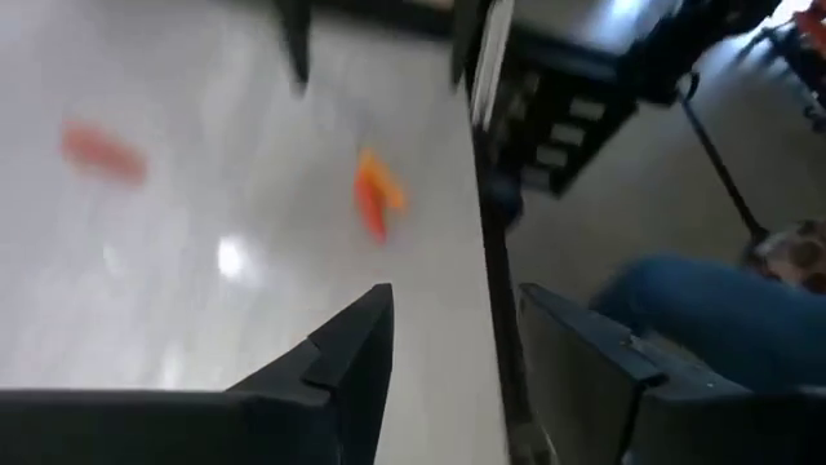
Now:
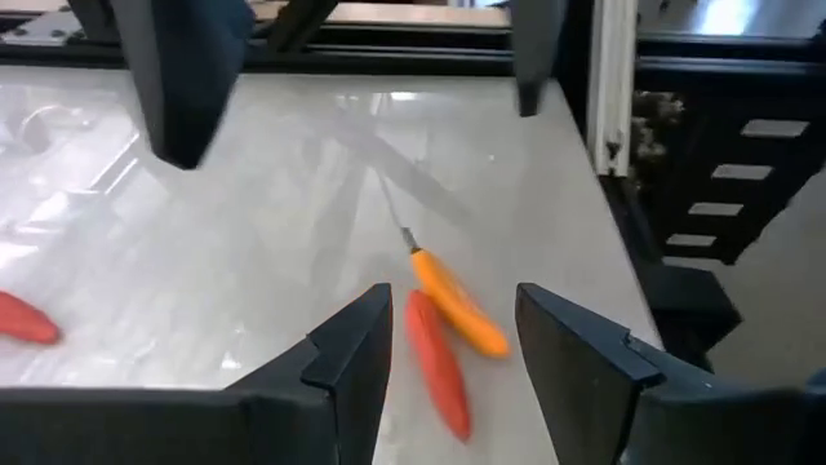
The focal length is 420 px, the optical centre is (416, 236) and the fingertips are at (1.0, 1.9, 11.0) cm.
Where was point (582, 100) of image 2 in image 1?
[474, 67]
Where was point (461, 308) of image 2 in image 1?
[385, 183]
